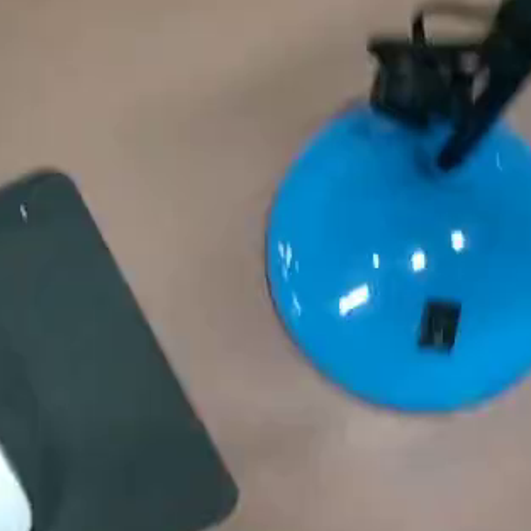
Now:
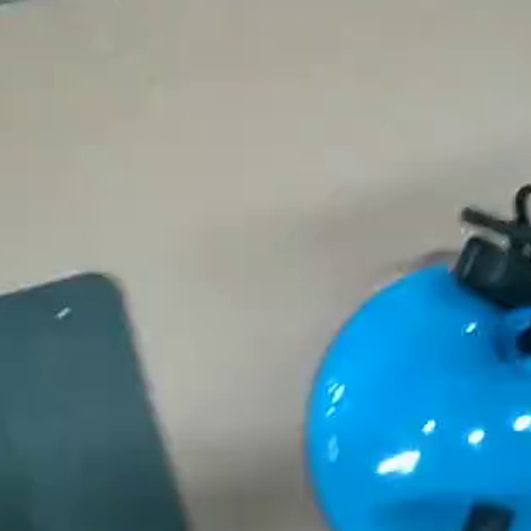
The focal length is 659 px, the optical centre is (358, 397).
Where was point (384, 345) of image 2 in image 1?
[321, 187]
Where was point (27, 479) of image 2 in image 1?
[27, 365]
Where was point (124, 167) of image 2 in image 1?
[46, 65]
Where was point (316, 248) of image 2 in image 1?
[242, 114]
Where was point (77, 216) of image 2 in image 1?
[12, 119]
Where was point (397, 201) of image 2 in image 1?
[306, 58]
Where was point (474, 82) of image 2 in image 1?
out of view
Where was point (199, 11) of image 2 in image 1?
out of view
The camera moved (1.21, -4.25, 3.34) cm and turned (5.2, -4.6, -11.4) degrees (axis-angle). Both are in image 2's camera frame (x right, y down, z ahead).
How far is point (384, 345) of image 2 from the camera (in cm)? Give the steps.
In image 1: (321, 187)
Lens distortion: small
With the camera's turn undone = (321, 187) rotated by (-5.2, 4.6, 11.4) degrees = (409, 253)
Shift in y = 253 − 345 = -92 px
Pixels from centre = 253 − 397 = -144 px
Depth = (focal length × move down − pixels from centre × move ahead) ÷ shift = (659 × (-4.25) − (-144) × 3.34) ÷ (-92) = (-2800.75 − (-480.96)) ÷ (-92) = -2319.79 ÷ (-92) = 25.2 cm
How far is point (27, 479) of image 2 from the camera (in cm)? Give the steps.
In image 1: (27, 365)
Lens distortion: small
With the camera's turn undone = (27, 365) rotated by (-5.2, 4.6, 11.4) degrees = (98, 367)
Shift in y = 367 − 479 = -112 px
Pixels from centre = 367 − 397 = -30 px
Depth = (focal length × move down − pixels from centre × move ahead) ÷ shift = (659 × (-4.25) − (-30) × 3.34) ÷ (-112) = (-2800.75 − (-100.2)) ÷ (-112) = -2700.55 ÷ (-112) = 24.1 cm
